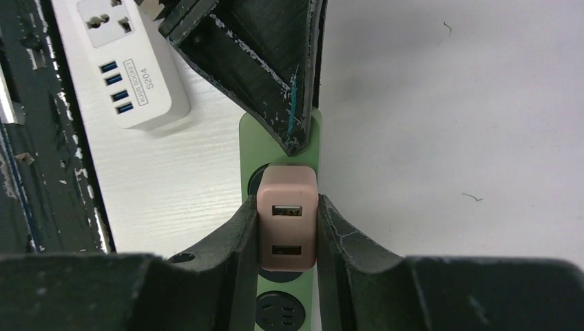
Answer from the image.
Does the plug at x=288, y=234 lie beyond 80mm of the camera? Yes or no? yes
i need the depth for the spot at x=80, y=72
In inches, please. 10
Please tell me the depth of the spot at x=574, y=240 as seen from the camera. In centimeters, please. 24
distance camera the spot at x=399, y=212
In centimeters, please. 25
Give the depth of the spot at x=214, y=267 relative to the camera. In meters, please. 0.06
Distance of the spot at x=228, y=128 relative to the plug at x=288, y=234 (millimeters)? 143
